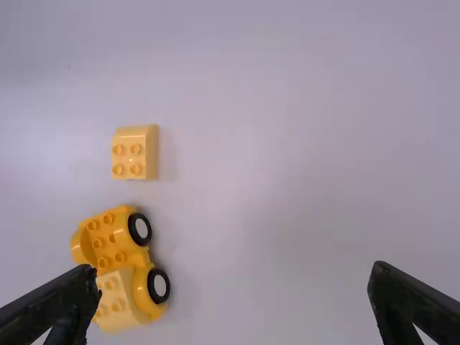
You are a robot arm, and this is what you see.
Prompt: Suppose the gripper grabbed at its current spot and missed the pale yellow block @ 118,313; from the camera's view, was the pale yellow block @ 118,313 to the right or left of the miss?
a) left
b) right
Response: a

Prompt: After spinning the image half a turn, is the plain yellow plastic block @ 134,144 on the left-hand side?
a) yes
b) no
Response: b

